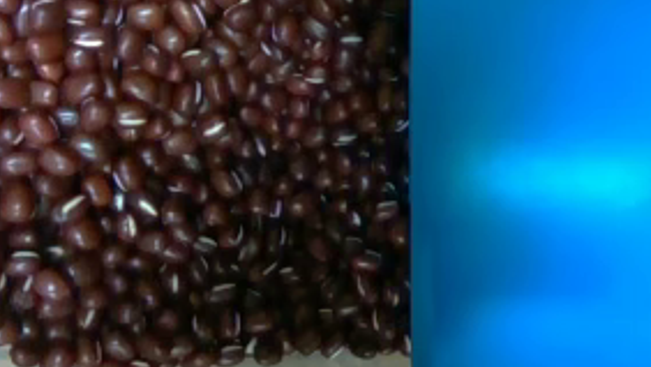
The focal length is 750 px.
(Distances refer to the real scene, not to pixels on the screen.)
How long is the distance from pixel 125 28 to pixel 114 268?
1.94 inches

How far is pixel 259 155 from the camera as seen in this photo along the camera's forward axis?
166 millimetres

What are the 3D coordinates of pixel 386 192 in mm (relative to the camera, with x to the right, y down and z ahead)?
(14, 2, 170)

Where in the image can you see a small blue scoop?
(578, 185)

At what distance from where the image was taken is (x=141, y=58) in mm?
159

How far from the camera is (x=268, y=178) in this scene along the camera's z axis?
0.17 meters

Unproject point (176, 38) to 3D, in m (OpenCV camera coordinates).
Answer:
(-0.030, -0.030, 0.159)

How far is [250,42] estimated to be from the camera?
0.16m

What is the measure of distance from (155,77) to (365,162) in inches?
1.86

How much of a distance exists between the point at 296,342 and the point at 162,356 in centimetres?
2.9

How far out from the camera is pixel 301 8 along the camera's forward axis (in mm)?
162

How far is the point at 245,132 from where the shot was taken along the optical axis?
164mm

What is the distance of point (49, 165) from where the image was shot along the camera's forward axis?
15.4cm

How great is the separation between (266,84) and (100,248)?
0.05 metres

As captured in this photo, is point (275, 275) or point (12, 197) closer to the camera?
point (12, 197)

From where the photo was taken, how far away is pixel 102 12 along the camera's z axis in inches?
6.16
